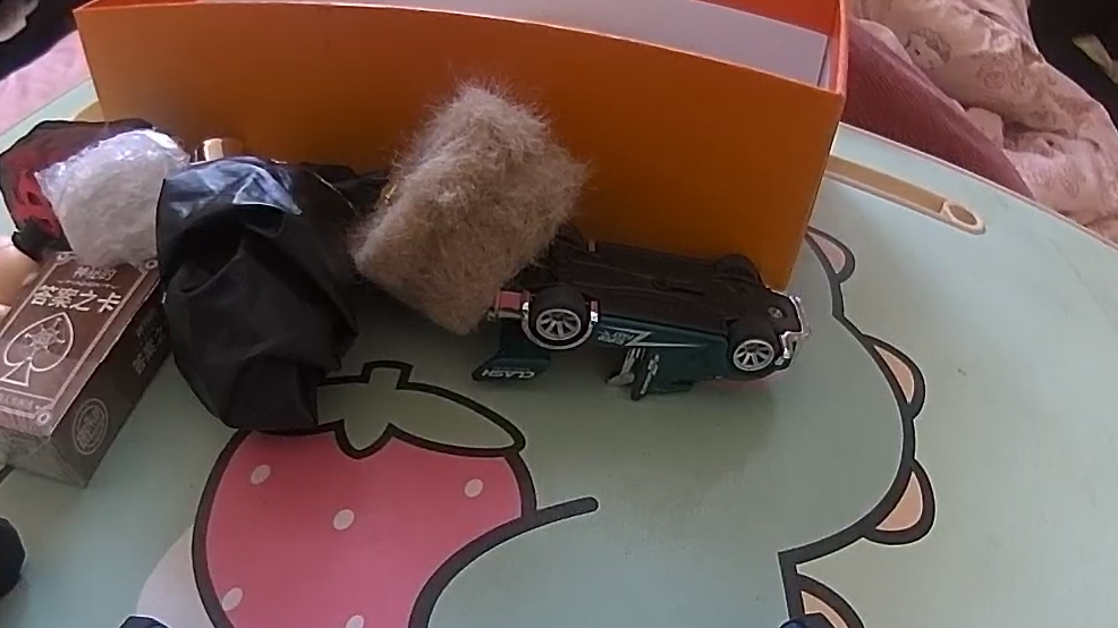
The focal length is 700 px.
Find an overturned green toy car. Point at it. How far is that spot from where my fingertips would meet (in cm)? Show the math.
Where the fingertips would meet: pixel (484, 603), depth ≈ 12.9 cm
Overturned green toy car: pixel (648, 329), depth ≈ 14.2 cm
Ahead = object depth − fingertip depth = 14.2 − 12.9 = 1.3 cm
Right of the fingertips ≈ 3.4 cm
Down from the fingertips ≈ -5.4 cm
Straight-line distance = √(ahead² + right² + down²) = √(1.3² + 3.4² + (-5.4)²) = 6.5 cm
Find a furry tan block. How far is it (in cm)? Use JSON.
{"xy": [472, 221], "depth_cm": 12.9}
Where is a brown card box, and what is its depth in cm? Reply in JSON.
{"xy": [64, 363], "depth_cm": 14.0}
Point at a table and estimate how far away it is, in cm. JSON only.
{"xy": [988, 448], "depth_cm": 14.4}
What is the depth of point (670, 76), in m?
0.13
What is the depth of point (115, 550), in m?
0.13
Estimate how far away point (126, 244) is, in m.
0.15
